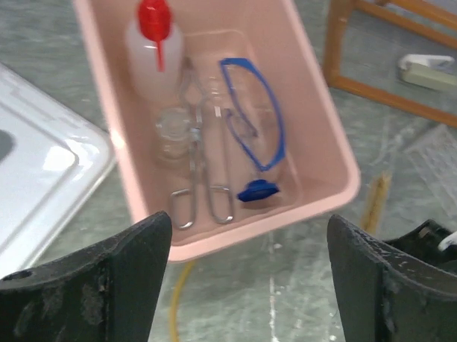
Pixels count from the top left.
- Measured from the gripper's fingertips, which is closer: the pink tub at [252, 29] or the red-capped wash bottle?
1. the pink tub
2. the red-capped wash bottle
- 2
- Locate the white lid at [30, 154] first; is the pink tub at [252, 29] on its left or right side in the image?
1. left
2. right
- 2
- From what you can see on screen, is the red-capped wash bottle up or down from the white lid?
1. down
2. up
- 2
